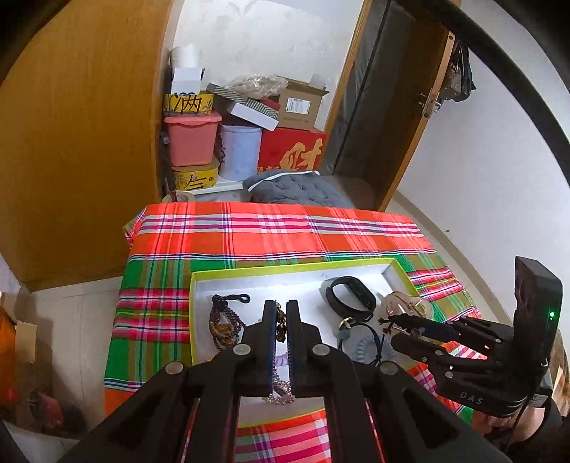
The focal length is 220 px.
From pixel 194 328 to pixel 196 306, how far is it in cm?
2.7

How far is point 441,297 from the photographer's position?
311mm

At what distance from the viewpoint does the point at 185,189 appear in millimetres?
806

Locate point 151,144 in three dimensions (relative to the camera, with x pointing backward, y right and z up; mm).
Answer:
(-462, -351, 280)

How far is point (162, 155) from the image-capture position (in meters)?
0.639

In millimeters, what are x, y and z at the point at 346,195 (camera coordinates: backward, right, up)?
(-1704, 521, 437)

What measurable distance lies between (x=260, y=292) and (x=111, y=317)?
72.9 centimetres

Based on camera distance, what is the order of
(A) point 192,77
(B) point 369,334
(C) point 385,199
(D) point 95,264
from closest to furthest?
(B) point 369,334
(A) point 192,77
(D) point 95,264
(C) point 385,199

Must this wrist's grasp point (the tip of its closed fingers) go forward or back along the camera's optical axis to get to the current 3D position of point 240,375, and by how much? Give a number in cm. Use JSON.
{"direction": "back", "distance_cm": 6.4}

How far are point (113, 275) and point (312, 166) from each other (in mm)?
1178

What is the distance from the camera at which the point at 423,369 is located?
20.7 cm

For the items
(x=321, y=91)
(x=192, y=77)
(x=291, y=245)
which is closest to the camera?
(x=291, y=245)

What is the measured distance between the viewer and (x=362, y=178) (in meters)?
2.092

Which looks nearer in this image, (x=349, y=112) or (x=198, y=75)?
(x=198, y=75)

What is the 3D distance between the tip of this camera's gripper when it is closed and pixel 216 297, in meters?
0.108

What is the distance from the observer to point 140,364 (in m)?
0.153

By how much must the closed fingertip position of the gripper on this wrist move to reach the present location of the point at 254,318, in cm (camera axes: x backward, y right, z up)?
(-9.2, -3.0, -3.9)

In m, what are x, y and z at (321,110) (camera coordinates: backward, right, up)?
(-1.113, 0.237, 0.829)

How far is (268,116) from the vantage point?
31.76 inches

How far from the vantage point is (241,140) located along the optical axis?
2.758ft

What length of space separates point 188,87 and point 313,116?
0.666 metres

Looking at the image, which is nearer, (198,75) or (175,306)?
(175,306)

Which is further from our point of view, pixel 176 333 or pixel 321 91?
pixel 321 91

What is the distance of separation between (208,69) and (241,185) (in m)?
0.584

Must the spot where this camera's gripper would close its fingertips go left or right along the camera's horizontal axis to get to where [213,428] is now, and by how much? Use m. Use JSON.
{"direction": "left", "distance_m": 0.017}

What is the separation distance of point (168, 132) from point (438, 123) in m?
1.950

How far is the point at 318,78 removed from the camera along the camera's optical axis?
0.837m
